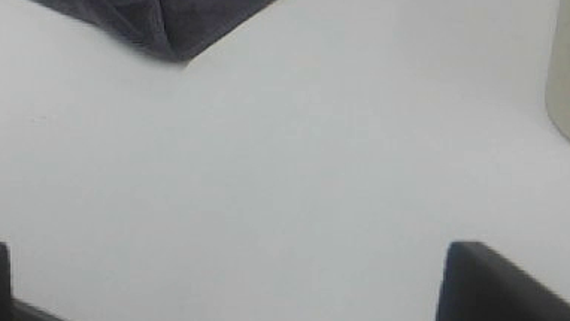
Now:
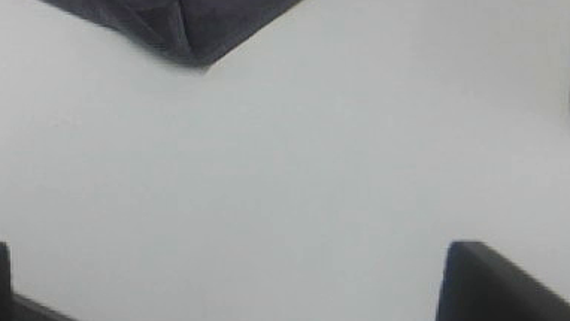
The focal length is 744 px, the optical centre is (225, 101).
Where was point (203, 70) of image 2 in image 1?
[183, 66]
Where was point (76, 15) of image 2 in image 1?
[55, 11]
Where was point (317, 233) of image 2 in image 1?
[295, 229]
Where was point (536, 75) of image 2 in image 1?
[512, 72]
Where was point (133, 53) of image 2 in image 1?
[113, 49]
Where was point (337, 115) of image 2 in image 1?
[316, 112]
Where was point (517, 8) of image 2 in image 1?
[493, 5]
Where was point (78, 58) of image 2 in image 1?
[57, 54]
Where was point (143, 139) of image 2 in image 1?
[123, 136]
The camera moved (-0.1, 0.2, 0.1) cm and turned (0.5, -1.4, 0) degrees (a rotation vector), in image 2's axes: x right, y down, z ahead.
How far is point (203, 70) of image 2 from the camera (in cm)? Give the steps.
In image 1: (183, 66)
Lens distortion: small
With the camera's turn undone = (183, 66) rotated by (-0.5, 1.4, 0) degrees = (201, 73)
Parallax in y = 73 - 70 = 3 px, too small to triangulate
Depth ≈ 42.7 cm
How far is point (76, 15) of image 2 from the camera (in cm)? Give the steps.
In image 1: (55, 11)
Lens distortion: small
With the camera's turn undone = (55, 11) rotated by (-0.5, 1.4, 0) degrees = (74, 18)
Parallax in y = 18 - 15 = 3 px, too small to triangulate
Depth ≈ 44.8 cm
